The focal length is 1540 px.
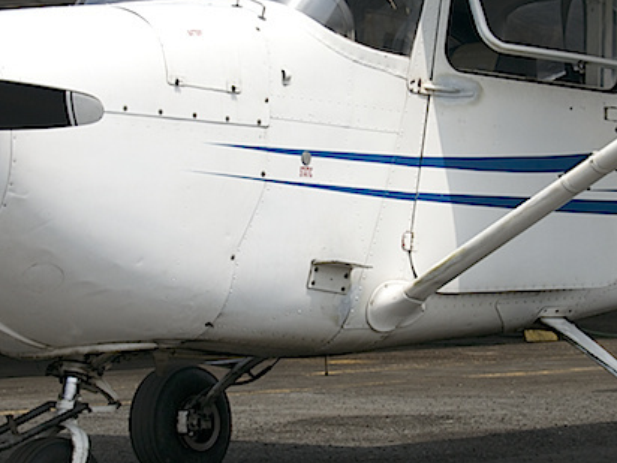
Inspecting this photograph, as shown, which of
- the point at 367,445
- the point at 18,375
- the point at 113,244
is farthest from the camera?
the point at 18,375

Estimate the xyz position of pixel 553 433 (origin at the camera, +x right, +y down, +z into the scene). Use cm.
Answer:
(147, 122, 929)

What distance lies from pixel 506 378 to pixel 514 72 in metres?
6.39

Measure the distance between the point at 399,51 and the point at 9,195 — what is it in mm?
2019

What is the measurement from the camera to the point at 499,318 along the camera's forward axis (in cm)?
691

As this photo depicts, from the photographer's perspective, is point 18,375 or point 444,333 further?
point 18,375

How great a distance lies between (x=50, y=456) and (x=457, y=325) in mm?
1925

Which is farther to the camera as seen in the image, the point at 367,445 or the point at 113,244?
the point at 367,445

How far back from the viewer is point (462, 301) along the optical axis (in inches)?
261

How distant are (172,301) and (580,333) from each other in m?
2.31

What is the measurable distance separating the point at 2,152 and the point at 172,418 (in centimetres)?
312

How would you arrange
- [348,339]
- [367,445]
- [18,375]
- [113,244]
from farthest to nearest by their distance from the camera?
[18,375], [367,445], [348,339], [113,244]

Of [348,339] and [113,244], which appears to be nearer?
[113,244]

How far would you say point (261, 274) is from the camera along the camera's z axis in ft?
19.0

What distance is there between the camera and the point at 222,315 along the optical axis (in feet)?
18.7

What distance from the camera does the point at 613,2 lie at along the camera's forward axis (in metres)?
7.30

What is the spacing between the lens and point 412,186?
6.40 metres

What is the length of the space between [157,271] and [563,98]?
96.8 inches

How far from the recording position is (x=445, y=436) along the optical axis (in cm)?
926

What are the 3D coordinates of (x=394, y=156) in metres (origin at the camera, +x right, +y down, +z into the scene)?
(0.35, -0.31, 6.33)

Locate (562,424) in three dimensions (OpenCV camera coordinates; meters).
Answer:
(1.60, 1.21, 9.69)

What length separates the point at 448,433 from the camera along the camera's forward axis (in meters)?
9.40

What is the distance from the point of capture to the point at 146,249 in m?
5.40
